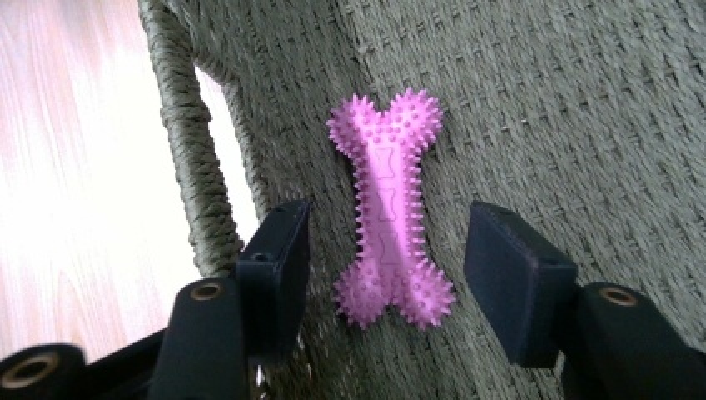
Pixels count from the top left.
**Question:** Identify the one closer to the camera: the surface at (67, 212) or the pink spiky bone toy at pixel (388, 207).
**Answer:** The pink spiky bone toy at pixel (388, 207) is closer to the camera.

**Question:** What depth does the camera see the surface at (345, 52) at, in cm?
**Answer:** That's 21.7 centimetres.

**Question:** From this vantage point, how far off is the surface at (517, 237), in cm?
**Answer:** Maybe 8.1 centimetres.

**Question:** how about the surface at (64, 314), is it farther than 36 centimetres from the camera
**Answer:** no

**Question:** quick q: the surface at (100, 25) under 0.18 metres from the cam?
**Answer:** no

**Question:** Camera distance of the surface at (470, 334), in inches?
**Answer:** Estimated at 7.4 inches.

